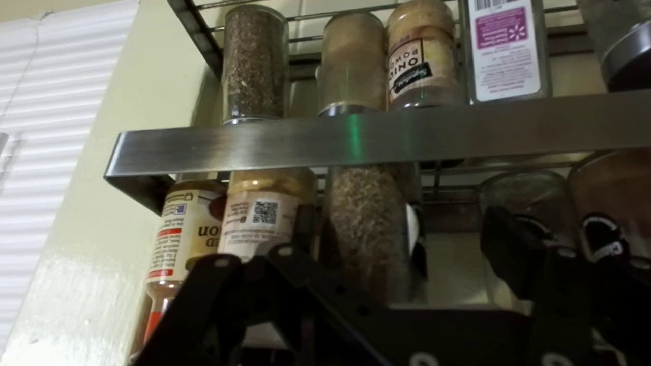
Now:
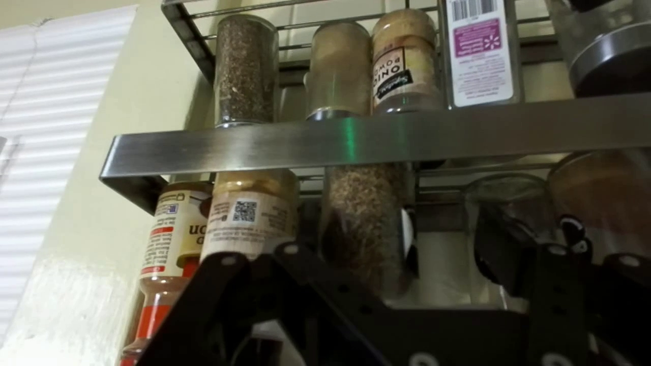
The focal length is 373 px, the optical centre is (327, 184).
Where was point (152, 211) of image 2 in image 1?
[159, 211]
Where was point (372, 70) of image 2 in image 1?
[387, 63]
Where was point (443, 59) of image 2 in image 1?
[464, 50]
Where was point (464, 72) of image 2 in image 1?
[487, 64]
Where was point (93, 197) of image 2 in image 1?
[97, 196]
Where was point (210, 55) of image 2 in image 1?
[217, 47]
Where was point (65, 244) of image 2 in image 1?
[69, 245]
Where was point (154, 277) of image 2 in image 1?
[162, 281]
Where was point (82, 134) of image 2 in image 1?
[86, 130]
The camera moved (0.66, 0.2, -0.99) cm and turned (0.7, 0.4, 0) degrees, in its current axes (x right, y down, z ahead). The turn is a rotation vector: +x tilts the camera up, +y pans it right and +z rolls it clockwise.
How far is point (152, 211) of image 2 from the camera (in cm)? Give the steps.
Same point in image 1: (159, 211)
Lens distortion: small
With the camera's turn undone = (159, 211) rotated by (-0.7, -0.4, 0) degrees = (156, 216)
Disparity in y = 216 - 211 = 5 px, too small to triangulate
Depth by eye ≈ 21.8 cm
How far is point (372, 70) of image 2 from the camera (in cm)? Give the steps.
Same point in image 1: (387, 63)
Lens distortion: small
With the camera's turn undone = (387, 63) rotated by (-0.7, -0.4, 0) degrees = (384, 68)
Disparity in x = 384 - 372 = 12 px
Pixels from centre = 384 - 327 = 57 px
Depth = (focal length * move right - pixels from centre * move ahead) / disparity = (373 * 0.66 - 57 * (-0.99)) / 12 = (246.18 - (-56.43)) / 12 = 302.61 / 12 = 25.2 cm
